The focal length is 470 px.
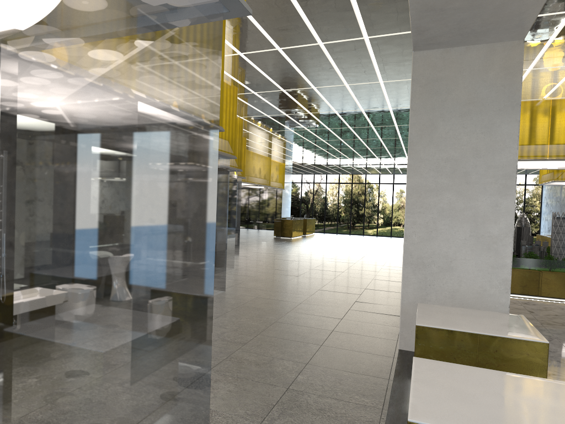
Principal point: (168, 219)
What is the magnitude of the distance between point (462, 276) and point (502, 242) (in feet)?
2.72

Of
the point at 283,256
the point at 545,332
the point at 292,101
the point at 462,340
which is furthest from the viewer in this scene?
the point at 283,256

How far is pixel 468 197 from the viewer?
317 inches

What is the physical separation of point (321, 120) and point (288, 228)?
20658 millimetres

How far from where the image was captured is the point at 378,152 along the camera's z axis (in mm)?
27544

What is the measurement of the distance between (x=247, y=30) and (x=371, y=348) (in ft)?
21.0

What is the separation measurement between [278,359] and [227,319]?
2.59 meters

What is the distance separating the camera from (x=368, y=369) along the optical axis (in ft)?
24.4

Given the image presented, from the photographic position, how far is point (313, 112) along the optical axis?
16836 millimetres

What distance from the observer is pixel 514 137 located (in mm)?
7720

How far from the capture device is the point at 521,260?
14.6m

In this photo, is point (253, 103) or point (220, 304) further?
point (253, 103)

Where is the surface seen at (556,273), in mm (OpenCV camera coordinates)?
(11504, 1594, 13956)

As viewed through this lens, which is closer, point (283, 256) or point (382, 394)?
point (382, 394)

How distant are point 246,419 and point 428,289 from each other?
15.7 ft

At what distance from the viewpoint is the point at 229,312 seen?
36.3ft

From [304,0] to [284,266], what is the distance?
1370 cm

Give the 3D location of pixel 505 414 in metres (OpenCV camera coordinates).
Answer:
(2.30, 1.34, 3.22)

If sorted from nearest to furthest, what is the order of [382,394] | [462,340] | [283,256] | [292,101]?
1. [462,340]
2. [382,394]
3. [292,101]
4. [283,256]

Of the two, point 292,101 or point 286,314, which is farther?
point 292,101

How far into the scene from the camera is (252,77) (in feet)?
40.8

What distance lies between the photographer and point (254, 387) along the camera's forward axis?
6.53 m

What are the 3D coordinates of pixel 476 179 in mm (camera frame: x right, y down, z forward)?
(5227, -668, 7979)
